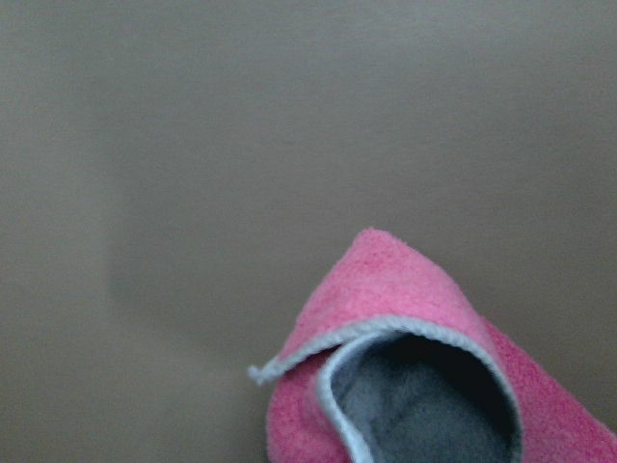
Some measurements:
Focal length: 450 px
[request] Estimate the camera's range to the point at (x=458, y=191).
1: 28.4 centimetres
2: 17.8 centimetres
3: 11.2 centimetres
[reply] 2
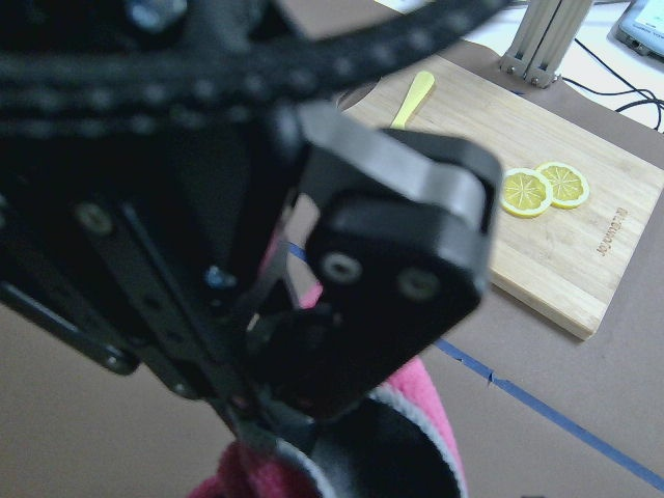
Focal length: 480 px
[request] Estimate the camera's range to the point at (x=433, y=223).
1: 7.7 centimetres
2: 16.4 centimetres
[reply] 1
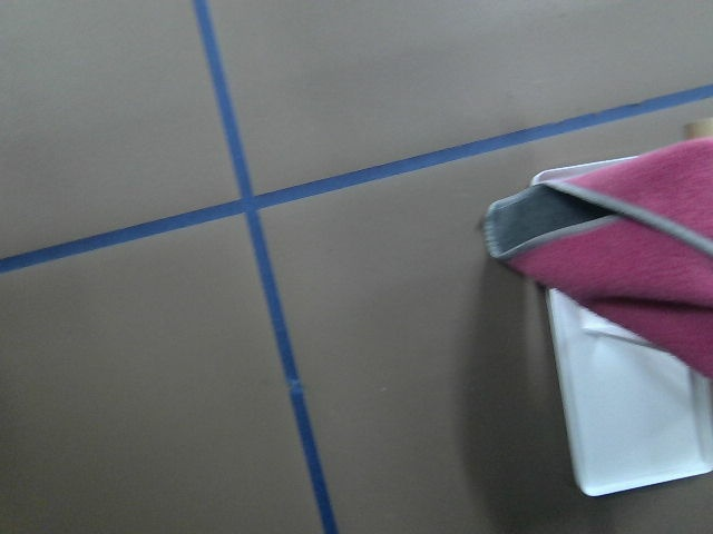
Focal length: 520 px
[request] Estimate the camera's range to the point at (x=507, y=427).
1: 54.8 centimetres
2: 27.2 centimetres
3: 38.6 centimetres
4: 19.2 centimetres
[reply] 3
